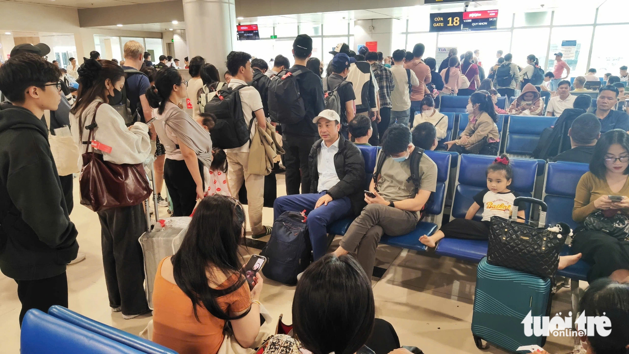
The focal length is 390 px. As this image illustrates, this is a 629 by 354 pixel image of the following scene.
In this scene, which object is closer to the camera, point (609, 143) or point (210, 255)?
point (210, 255)

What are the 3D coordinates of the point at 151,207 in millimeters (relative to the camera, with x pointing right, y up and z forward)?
(-2038, -382, 4844)

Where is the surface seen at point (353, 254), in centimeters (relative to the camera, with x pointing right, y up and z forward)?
(30, -60, 297)

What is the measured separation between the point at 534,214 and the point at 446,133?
7.53 feet

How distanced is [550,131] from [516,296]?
2686mm

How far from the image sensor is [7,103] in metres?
1.79

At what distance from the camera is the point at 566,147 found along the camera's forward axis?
3982mm

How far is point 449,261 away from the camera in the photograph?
3.37m

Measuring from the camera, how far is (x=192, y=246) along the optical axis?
1.46 m

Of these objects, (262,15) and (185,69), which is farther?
(262,15)

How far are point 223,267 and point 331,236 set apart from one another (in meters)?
2.14

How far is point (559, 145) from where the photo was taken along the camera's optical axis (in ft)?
13.2

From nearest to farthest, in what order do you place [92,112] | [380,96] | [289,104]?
1. [92,112]
2. [289,104]
3. [380,96]

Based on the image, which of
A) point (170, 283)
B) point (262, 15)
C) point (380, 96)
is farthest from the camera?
point (262, 15)

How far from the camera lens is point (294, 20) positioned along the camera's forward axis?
566 inches

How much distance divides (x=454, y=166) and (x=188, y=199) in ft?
7.24

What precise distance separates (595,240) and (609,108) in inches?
99.0

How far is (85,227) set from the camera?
427cm

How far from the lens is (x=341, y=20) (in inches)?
577

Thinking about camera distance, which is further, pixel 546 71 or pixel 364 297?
pixel 546 71

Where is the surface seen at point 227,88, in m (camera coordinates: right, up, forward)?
(-0.77, 0.78, 3.41)

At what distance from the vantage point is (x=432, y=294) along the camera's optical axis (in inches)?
114

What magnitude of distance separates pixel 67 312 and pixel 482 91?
14.8 ft
